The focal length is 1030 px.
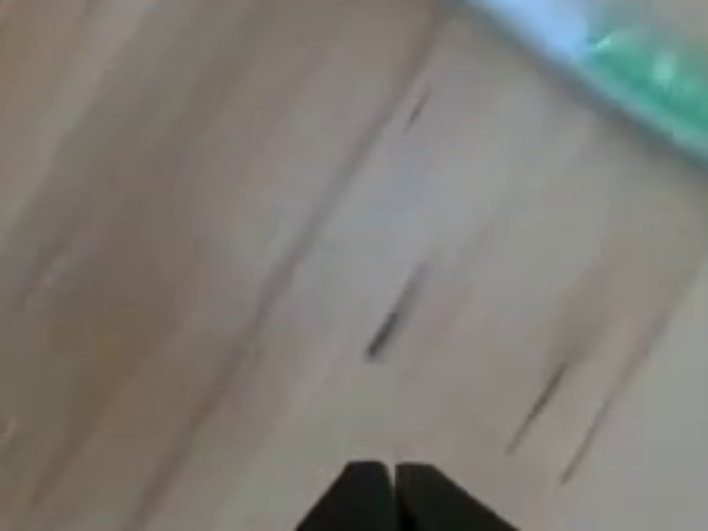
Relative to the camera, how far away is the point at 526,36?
0.475 ft

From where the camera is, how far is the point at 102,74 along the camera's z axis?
128 millimetres

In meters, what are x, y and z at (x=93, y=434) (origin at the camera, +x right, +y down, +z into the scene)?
(-0.034, 0.022, 0.132)

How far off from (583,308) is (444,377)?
0.023m

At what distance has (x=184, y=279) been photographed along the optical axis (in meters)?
0.134

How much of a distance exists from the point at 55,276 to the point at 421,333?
0.166 ft

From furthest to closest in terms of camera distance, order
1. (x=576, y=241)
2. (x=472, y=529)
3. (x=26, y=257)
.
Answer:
(x=576, y=241)
(x=26, y=257)
(x=472, y=529)

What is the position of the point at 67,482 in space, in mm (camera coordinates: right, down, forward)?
(-38, 28, 131)

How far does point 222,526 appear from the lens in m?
0.138

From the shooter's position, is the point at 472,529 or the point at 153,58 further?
the point at 153,58

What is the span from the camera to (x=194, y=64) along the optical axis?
0.132 m

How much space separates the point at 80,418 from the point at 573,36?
85 millimetres

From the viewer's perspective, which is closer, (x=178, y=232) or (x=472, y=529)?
(x=472, y=529)

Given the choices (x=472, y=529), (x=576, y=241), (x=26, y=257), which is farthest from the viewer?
(x=576, y=241)

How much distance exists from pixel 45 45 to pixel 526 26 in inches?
2.52

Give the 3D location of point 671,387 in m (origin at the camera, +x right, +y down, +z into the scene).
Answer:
(0.048, 0.019, 0.158)

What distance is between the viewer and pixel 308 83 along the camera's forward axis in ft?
0.448

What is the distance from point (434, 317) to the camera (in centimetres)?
14.5

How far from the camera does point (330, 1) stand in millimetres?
137

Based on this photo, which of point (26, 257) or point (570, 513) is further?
point (570, 513)

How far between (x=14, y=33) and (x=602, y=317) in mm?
90

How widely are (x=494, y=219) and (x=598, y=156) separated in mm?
18

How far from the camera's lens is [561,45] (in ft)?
0.476
